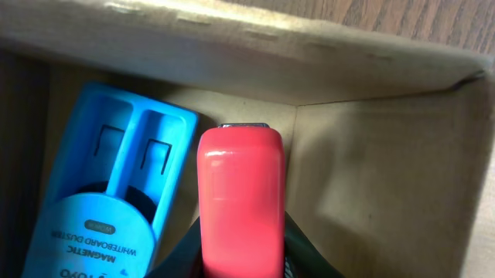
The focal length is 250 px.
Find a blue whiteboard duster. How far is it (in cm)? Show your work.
Pixel: (128, 138)
Edge pixels: (50, 176), (168, 213)
Apparent size = sqrt((168 - 50)**2 + (213 - 176)**2) = 124 px
Real size ~ 5.4 cm
Distance from the camera = focal length * real size / apparent size = 250 * 5.4 / 124 = 10.9 cm
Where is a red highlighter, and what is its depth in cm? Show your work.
Pixel: (241, 159)
Edge pixels: (199, 200), (283, 200)
Apparent size = 283 - 199 = 84 px
Real size ~ 2.0 cm
Distance from the camera = focal length * real size / apparent size = 250 * 2.0 / 84 = 6.0 cm
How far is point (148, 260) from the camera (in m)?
0.114
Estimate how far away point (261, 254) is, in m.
0.062
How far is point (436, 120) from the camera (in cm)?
5.9
